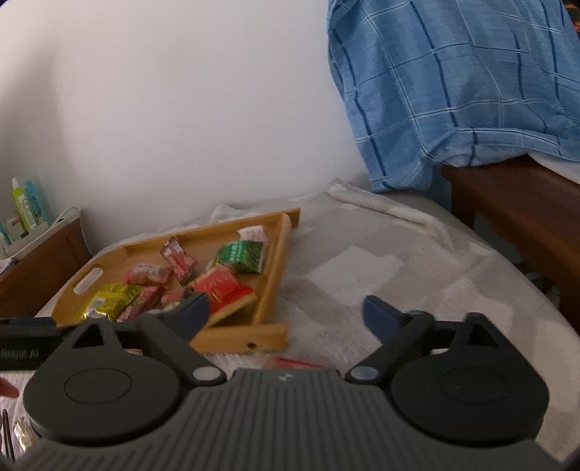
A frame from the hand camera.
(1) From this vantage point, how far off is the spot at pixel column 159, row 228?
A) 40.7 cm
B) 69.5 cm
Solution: B
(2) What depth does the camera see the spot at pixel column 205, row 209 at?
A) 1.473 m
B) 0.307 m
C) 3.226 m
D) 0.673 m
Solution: D
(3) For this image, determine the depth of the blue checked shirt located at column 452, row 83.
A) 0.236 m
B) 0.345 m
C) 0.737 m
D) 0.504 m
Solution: B
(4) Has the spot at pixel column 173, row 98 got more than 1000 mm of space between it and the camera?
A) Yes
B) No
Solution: B
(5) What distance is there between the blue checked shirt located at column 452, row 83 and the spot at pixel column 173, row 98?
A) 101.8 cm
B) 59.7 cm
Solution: B
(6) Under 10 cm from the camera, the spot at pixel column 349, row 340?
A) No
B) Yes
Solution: A
